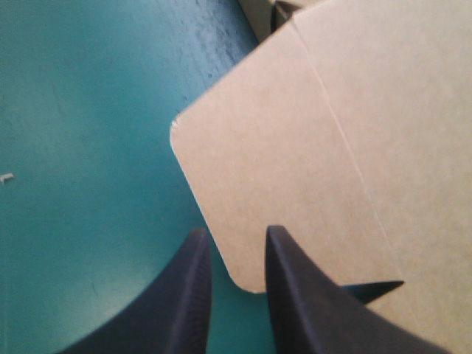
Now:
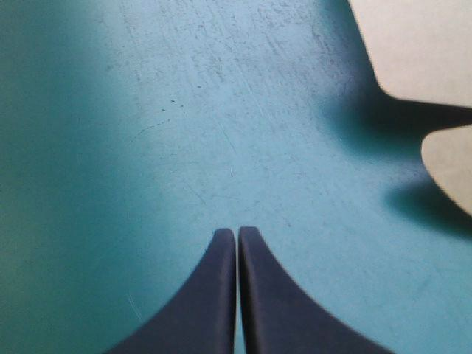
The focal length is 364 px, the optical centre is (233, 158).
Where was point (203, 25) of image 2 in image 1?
out of view
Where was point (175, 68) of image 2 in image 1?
[182, 59]
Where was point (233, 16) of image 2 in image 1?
out of view
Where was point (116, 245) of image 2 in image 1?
hidden
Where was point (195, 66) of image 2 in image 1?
[203, 52]
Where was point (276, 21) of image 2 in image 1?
out of view
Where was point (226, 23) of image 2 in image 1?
out of view
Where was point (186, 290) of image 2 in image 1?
on the gripper
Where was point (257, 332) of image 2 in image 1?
on the gripper
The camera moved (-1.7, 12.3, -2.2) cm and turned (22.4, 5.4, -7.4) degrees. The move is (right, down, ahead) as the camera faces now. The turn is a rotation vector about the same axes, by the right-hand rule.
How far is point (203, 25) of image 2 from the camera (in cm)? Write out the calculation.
Same point in image 1: out of view, so can't triangulate
Depth by eye ~ 39.6 cm
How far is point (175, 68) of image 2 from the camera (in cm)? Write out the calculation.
Same point in image 1: (182, 59)
Lens distortion: small
Corrected for the turn = (182, 59) rotated by (-22.4, -5.4, 7.4) degrees = (152, 195)
Parallax in y = 195 - 68 = 127 px
Pixels from centre = 195 - 158 = 37 px
Depth = (focal length * move down - pixels from centre * move ahead) / parallax = (364 * 12.3 - 37 * (-2.2)) / 127 = (4477.2 - (-81.4)) / 127 = 4558.6 / 127 = 35.9 cm
